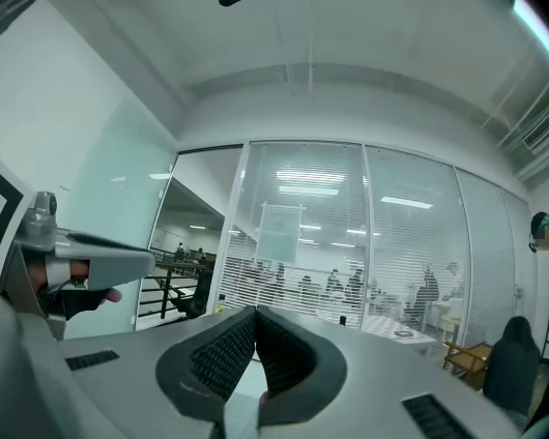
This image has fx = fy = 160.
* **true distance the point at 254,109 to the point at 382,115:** 1.396 metres
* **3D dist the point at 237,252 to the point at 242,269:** 0.143 metres
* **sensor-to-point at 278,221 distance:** 1.205 metres
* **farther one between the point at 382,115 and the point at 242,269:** the point at 382,115
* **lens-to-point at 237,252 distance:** 1.173 metres
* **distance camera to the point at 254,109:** 1.605 metres
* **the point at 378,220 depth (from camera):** 1.080 metres
